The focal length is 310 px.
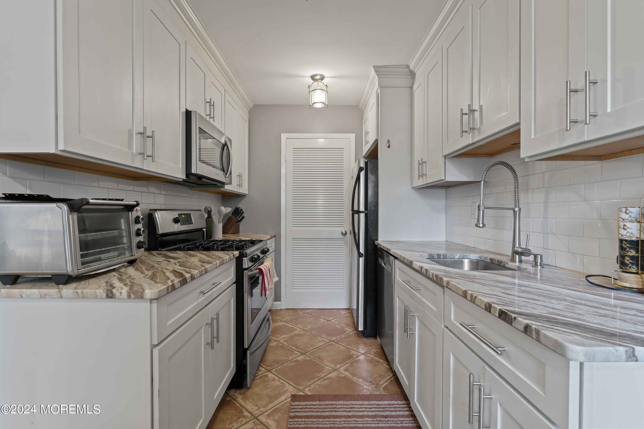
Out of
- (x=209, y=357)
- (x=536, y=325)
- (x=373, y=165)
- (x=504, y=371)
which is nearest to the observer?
(x=536, y=325)

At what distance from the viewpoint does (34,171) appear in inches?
52.1

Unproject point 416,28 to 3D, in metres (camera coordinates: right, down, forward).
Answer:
(0.69, -1.36, 2.24)

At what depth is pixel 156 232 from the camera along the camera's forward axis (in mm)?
2098

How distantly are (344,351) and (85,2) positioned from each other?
2674 mm

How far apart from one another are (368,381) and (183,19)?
274 cm

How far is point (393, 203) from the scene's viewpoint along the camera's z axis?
2773mm

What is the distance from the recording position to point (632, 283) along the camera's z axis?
1.00 metres

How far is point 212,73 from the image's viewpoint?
2533 mm

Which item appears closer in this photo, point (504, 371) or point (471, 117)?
point (504, 371)

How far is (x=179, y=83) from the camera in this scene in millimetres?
1969

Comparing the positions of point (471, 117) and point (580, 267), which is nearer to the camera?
point (580, 267)

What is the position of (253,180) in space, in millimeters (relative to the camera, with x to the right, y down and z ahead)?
(-847, -426, 3820)

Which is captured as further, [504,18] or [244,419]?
[244,419]

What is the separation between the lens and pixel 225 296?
1.83m

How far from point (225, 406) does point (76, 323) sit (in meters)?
1.21

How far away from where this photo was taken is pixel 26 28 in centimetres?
106

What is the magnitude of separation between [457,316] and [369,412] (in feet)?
3.43

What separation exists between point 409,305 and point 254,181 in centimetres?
261

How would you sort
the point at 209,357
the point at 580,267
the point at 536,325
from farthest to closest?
the point at 209,357
the point at 580,267
the point at 536,325

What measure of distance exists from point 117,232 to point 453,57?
2.12m

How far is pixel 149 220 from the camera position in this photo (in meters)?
2.12

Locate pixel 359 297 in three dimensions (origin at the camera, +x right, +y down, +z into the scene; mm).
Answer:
(356, 789, 2924)
